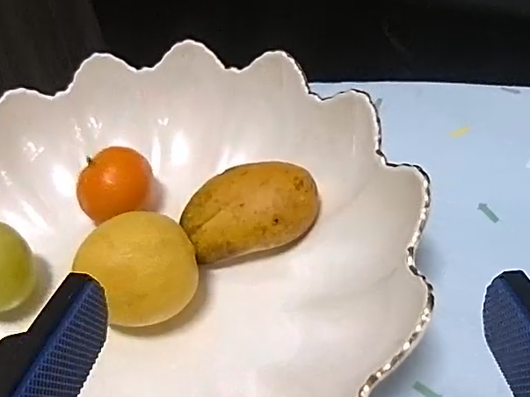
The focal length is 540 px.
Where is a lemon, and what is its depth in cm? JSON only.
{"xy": [142, 262], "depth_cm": 22.5}
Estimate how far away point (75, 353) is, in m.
0.09
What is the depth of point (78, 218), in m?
0.31
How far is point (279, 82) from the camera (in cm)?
30.9
